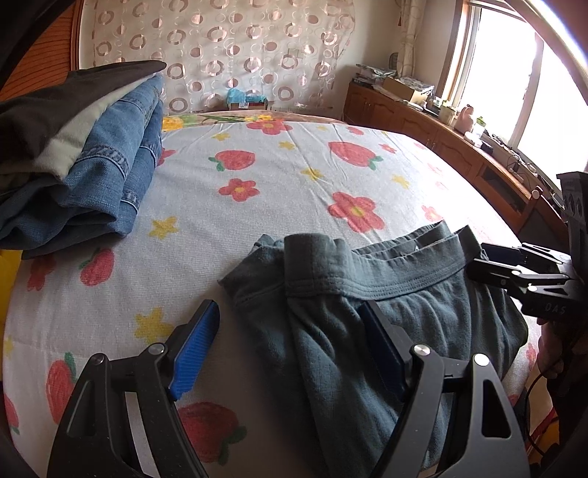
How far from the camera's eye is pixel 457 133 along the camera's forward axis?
1.021 metres

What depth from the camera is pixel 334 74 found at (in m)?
1.579

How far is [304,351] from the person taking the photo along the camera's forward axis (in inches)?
3.57

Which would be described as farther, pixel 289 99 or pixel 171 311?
pixel 289 99

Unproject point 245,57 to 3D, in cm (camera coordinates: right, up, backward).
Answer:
(-34.5, 152.6, -131.8)

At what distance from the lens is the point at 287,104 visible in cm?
171.6

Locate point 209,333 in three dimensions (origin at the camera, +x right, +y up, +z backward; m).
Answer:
(-0.039, -0.042, -0.102)

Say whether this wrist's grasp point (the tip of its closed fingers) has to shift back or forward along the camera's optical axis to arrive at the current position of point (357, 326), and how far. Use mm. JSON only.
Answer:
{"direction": "back", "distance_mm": 31}

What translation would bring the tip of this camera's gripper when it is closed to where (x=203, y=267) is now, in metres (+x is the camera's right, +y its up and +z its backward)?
(-0.055, 0.022, -0.009)

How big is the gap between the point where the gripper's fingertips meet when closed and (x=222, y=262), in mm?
52

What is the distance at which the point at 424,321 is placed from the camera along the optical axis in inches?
4.46

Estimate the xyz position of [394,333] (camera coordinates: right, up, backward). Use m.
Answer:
(0.043, -0.035, -0.081)

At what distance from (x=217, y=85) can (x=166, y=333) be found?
1.977 m

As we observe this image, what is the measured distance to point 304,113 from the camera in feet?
5.929

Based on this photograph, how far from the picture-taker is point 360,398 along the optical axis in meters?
0.079

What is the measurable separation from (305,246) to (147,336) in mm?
101

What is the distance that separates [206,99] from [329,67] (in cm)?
109.0

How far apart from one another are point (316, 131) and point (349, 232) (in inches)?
8.92

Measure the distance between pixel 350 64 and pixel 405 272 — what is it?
2.255 meters

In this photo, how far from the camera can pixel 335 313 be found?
0.101 metres

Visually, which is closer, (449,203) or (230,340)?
(230,340)

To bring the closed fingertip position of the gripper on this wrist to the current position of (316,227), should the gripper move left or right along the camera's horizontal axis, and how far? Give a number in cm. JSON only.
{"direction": "right", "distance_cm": 2.2}

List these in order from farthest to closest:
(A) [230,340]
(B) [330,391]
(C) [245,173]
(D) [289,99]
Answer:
(D) [289,99] > (C) [245,173] > (A) [230,340] > (B) [330,391]

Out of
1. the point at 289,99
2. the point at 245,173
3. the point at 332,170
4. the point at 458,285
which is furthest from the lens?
the point at 289,99

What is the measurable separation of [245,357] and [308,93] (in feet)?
6.968

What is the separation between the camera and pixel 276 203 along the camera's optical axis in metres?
0.191

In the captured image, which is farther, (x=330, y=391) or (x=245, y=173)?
(x=245, y=173)
